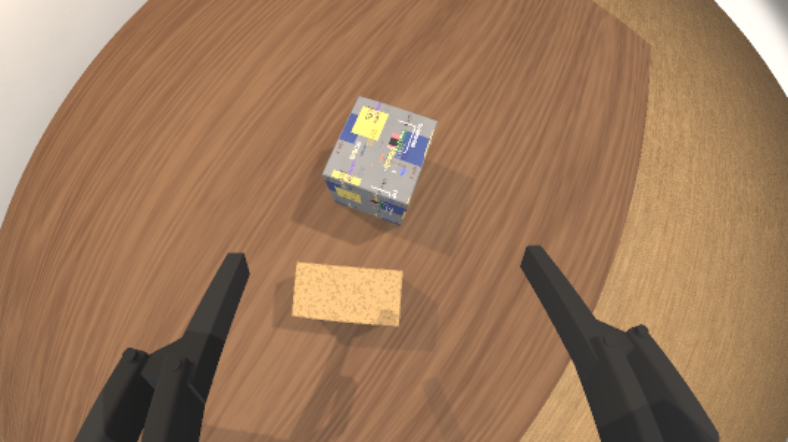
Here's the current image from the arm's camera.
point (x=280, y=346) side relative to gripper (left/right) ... Left
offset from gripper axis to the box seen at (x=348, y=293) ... 0.8 inches to the left, 3.0 inches down
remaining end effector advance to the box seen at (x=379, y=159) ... 4.4 inches
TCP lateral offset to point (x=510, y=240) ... 4.8 inches to the right
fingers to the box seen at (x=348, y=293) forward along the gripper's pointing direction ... 2.4 inches
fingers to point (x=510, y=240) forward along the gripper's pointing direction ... 4.9 inches
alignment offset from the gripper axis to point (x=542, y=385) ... 6.0 inches to the right, 7.2 inches down
